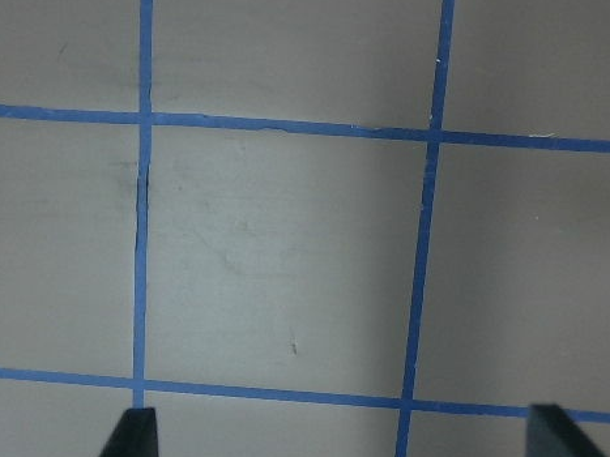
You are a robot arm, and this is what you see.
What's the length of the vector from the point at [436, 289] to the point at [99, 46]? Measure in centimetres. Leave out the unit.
34.9
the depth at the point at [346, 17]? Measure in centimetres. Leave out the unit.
47.9
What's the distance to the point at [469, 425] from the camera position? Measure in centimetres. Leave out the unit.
55.2
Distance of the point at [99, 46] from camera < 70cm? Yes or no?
Yes
